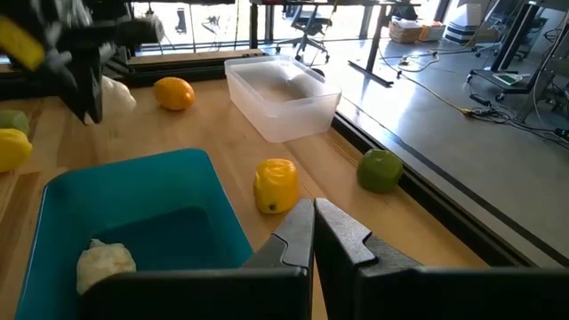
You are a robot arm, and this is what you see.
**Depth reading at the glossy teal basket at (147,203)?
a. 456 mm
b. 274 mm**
b

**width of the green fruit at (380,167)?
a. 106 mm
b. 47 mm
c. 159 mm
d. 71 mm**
b

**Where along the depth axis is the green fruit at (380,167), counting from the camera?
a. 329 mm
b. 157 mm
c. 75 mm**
a

